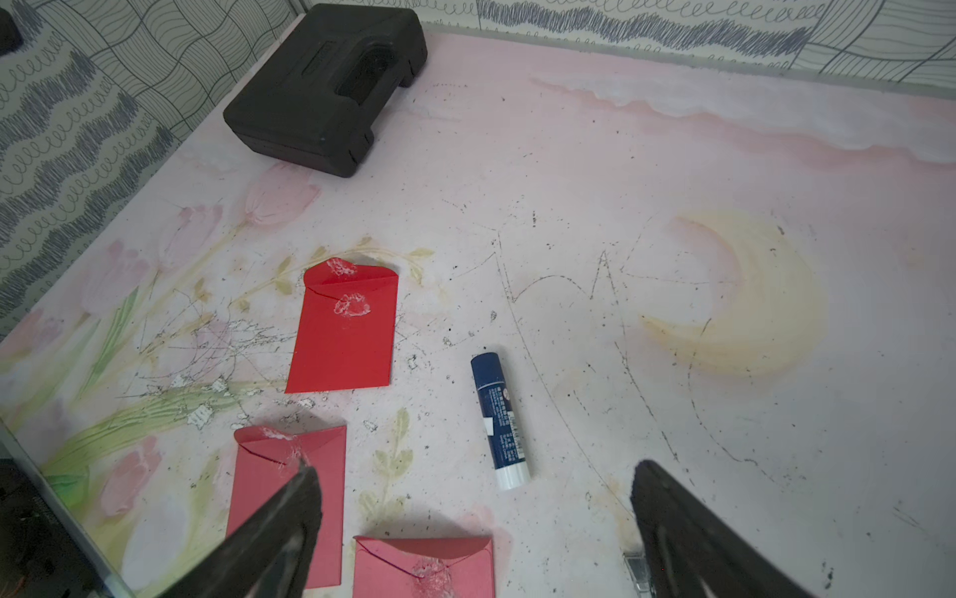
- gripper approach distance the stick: 13.2 centimetres.
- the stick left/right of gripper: Right.
